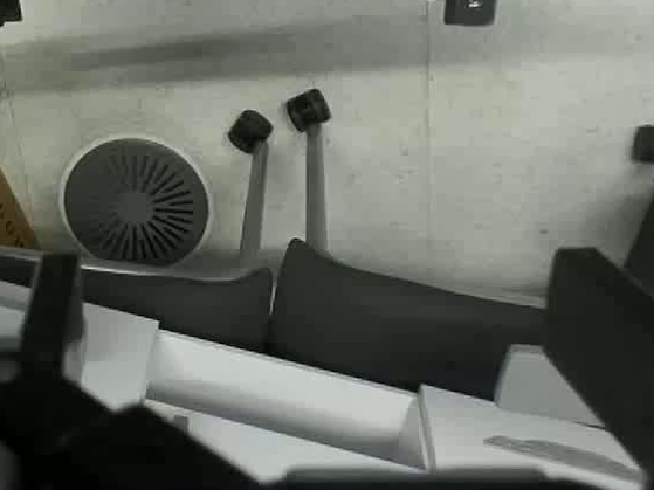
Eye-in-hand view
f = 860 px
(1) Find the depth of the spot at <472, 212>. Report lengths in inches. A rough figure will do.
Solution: roughly 52 inches
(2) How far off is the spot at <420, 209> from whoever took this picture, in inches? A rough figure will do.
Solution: roughly 52 inches
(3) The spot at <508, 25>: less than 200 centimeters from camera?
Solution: yes
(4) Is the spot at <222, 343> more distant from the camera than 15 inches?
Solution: yes
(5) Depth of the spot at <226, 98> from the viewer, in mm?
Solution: roughly 1233 millimeters
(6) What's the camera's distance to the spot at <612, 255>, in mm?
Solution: roughly 1358 millimeters
